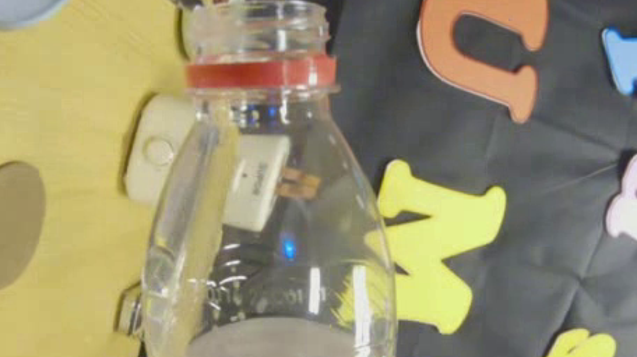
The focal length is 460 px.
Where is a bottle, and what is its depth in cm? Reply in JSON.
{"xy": [266, 282], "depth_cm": 9.0}
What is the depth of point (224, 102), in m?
0.09
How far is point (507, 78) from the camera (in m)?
0.85
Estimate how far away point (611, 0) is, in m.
0.85
